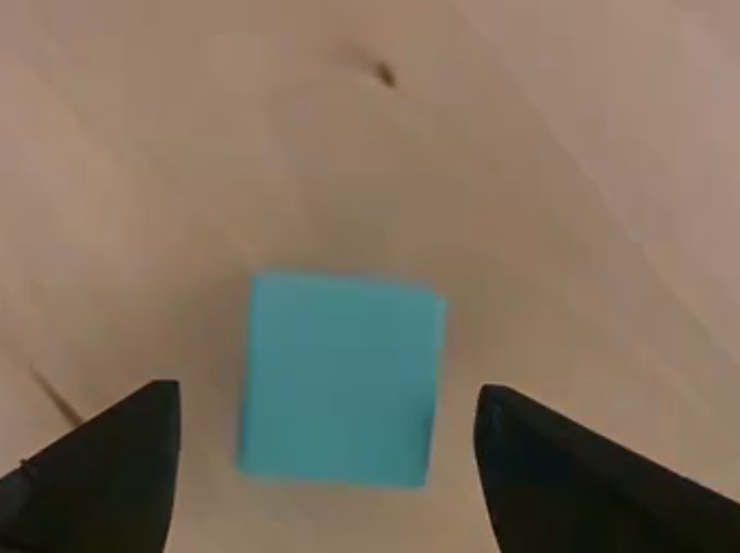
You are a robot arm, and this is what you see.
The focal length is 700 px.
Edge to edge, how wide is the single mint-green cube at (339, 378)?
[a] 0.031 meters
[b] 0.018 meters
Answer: [a] 0.031 meters
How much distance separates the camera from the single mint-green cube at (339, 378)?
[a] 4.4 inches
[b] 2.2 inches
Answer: [a] 4.4 inches
